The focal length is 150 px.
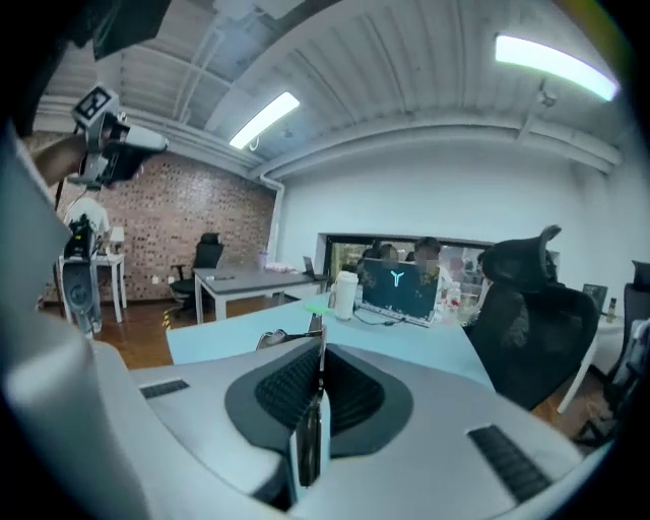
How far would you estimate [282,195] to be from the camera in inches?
109.68

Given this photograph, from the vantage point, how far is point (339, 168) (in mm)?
2310

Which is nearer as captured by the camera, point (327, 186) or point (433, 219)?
point (433, 219)

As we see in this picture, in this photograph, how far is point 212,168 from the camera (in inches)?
77.58

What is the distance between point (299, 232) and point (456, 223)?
240.6 cm

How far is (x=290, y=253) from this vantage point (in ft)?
9.220

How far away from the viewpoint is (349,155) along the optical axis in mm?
2206

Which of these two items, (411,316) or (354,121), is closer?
(411,316)

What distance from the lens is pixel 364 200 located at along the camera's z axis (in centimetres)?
210.1

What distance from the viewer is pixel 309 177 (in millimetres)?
2656

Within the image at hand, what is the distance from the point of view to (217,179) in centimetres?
208.5

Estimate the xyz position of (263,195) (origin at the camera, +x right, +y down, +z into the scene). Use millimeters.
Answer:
(-1277, -1307, 2863)

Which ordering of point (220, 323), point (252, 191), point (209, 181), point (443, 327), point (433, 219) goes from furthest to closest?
1. point (252, 191)
2. point (209, 181)
3. point (433, 219)
4. point (443, 327)
5. point (220, 323)

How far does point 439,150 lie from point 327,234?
202.8 centimetres

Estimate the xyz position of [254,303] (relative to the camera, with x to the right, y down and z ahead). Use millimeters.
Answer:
(-1251, 772, 2470)

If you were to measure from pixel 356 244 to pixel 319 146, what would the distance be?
4.965 feet

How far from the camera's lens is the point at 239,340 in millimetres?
381

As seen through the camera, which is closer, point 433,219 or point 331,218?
point 433,219

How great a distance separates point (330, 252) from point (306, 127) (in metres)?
2.069

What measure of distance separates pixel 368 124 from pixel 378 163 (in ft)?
2.292

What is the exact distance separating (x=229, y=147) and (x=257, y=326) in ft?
8.694

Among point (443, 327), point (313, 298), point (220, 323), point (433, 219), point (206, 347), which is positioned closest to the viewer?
point (206, 347)

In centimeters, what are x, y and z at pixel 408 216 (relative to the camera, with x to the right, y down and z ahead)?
(106.3, -54.3, 177.6)
